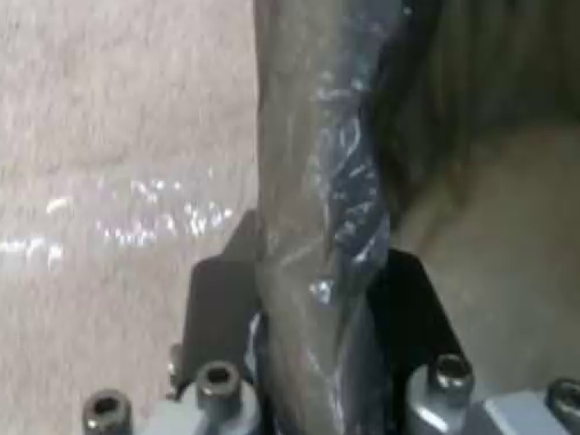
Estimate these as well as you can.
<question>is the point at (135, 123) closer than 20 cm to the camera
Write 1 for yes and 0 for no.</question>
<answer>0</answer>
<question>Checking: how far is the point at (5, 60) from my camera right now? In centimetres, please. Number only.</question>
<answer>33.5</answer>
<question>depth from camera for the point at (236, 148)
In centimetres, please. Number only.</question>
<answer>34.1</answer>
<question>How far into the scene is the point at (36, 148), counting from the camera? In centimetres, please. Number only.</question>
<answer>31.8</answer>
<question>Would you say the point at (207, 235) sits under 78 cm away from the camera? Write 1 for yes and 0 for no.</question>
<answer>1</answer>
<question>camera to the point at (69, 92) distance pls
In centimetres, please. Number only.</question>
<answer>33.5</answer>
